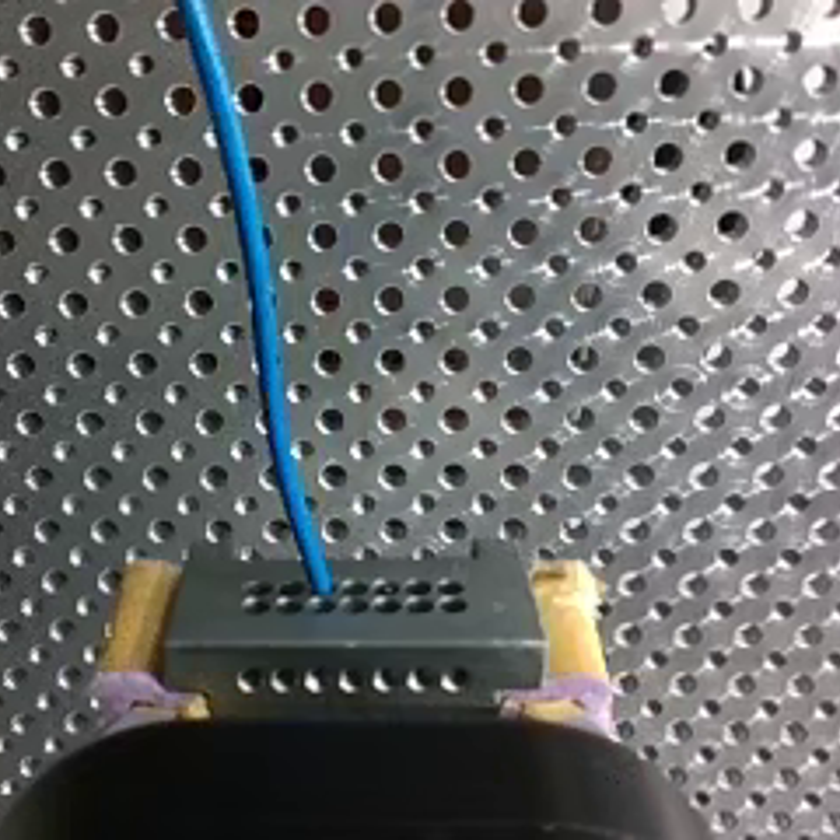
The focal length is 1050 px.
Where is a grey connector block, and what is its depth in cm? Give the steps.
Pixel: (425, 638)
Edges: (169, 633), (540, 628)
Apparent size = √((540 - 169)² + (633 - 628)²) = 371 px
True size ≈ 3.8 cm
Depth = focal length · true size / apparent size = 1050 · 3.8 / 371 = 10.8 cm
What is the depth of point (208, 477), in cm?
35.4
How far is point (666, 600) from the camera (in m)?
0.357
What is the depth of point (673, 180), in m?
0.304
